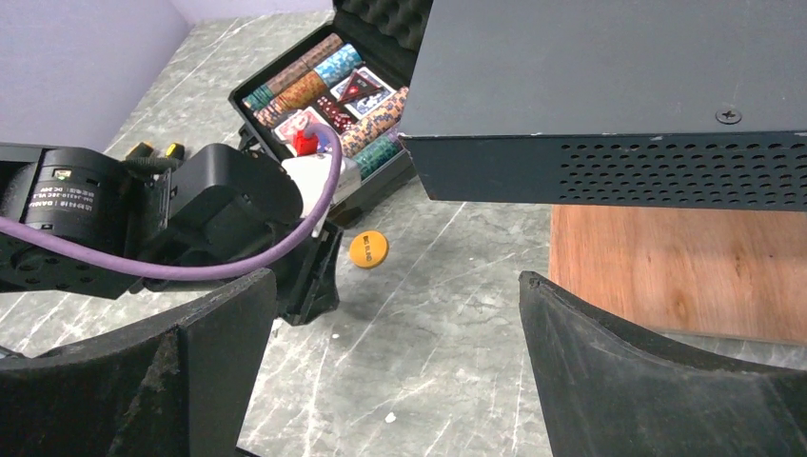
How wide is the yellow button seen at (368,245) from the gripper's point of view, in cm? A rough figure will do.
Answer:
Roughly 5 cm.
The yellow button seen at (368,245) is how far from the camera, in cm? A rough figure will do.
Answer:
That's 50 cm.
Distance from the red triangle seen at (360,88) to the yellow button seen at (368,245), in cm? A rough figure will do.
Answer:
Around 24 cm.
